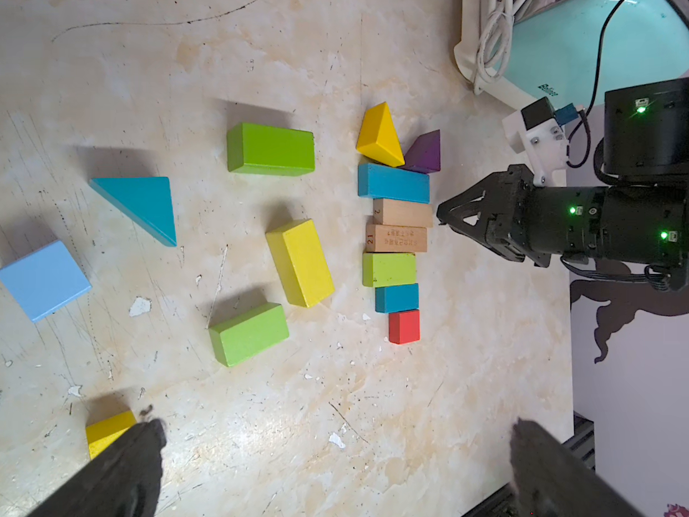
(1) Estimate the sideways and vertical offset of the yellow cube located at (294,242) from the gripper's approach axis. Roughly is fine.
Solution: 0.03 m to the left and 0.04 m down
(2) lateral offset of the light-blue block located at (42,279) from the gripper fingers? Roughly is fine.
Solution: 0.15 m to the left
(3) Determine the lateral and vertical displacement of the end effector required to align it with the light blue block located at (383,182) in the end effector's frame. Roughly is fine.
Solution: 0.05 m to the right and 0.03 m down
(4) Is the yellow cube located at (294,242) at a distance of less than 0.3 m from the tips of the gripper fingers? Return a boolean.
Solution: true
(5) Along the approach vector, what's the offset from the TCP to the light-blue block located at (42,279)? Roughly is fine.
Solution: 0.10 m
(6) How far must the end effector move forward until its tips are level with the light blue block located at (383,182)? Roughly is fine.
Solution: 0.28 m
